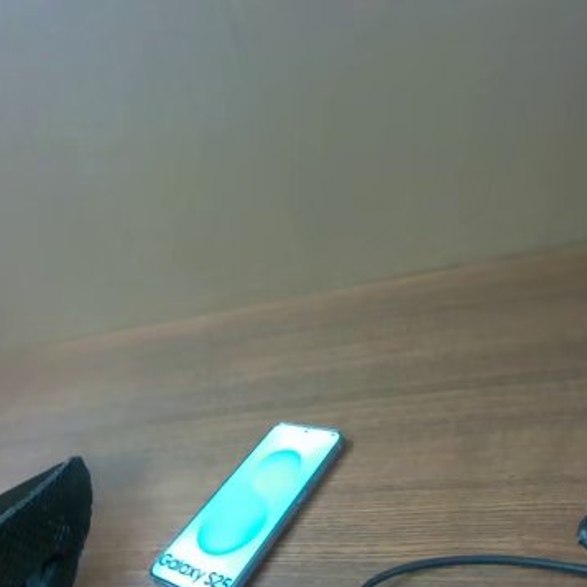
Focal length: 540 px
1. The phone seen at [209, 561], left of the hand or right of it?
From what I can see, left.
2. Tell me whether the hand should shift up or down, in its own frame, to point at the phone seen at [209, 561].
It's down in the gripper's frame.
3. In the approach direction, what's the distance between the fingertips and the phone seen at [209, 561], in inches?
That'd be 6.1 inches.
